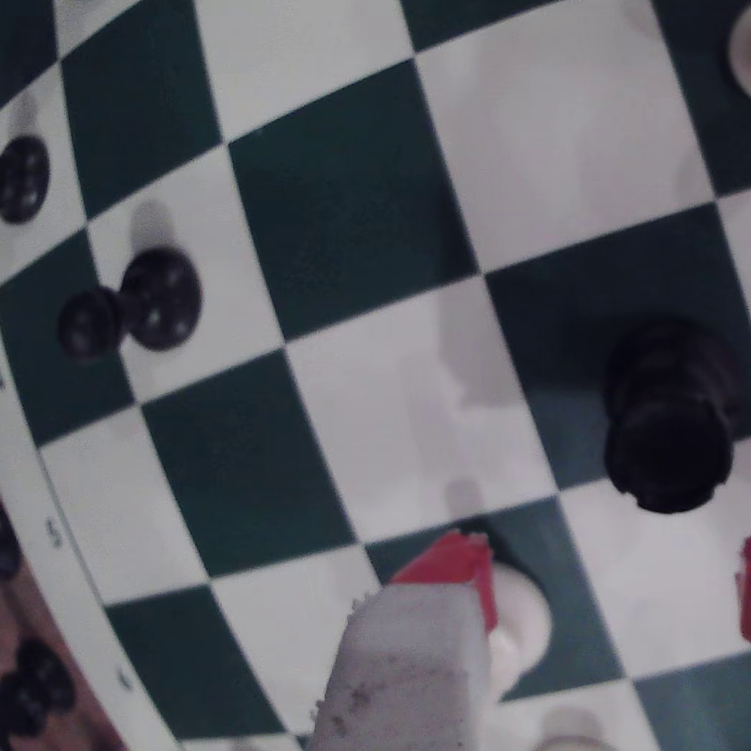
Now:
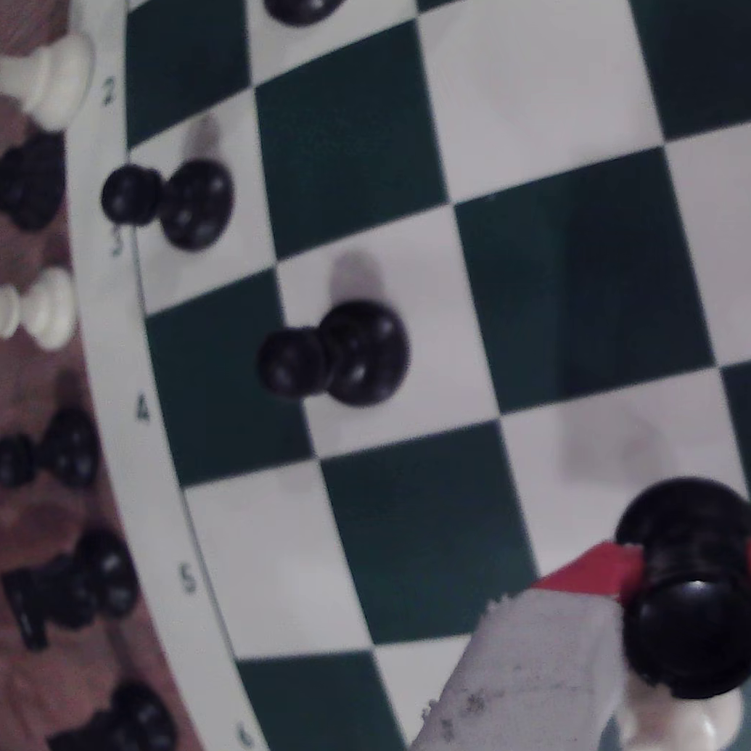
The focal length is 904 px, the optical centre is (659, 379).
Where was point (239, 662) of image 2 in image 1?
[107, 608]
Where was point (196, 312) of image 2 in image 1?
[29, 280]
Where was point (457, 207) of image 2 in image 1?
[230, 146]
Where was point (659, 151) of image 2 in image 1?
[411, 63]
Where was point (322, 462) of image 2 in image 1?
[142, 407]
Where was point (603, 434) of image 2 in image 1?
[379, 352]
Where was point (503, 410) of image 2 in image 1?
[287, 338]
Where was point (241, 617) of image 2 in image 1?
[101, 564]
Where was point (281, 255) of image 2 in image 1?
[90, 215]
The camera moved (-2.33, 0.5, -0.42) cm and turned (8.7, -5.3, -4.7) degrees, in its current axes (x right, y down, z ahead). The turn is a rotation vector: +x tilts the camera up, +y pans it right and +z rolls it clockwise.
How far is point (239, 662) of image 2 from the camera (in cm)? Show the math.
In image 1: (107, 608)
Lens distortion: too large to triangulate
Depth ≈ 16.1 cm
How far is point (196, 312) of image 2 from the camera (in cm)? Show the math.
In image 1: (29, 280)
Lens distortion: too large to triangulate
Depth ≈ 15.6 cm
